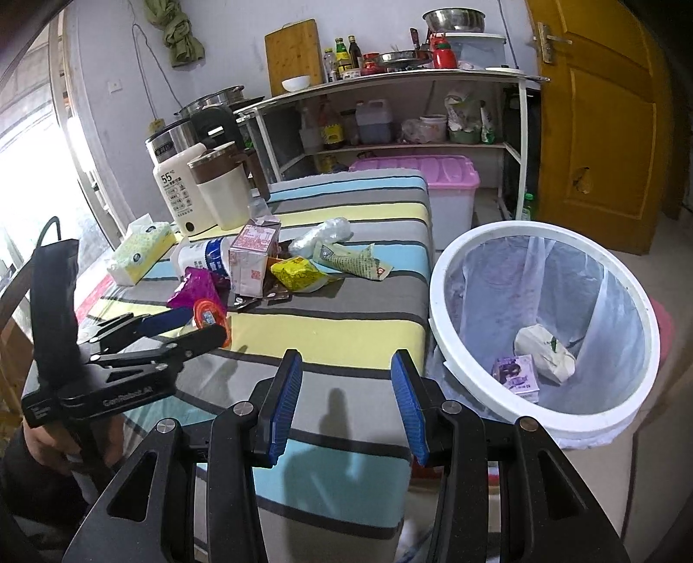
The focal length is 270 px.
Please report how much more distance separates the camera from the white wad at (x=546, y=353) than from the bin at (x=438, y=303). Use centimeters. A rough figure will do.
5 cm
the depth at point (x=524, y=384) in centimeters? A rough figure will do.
22 cm
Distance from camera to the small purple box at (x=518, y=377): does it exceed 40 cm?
no
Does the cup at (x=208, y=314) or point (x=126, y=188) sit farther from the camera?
point (x=126, y=188)
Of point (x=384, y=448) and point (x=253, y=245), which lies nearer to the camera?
point (x=384, y=448)
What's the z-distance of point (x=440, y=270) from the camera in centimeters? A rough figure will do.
22 cm
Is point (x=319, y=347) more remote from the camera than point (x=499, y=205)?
no
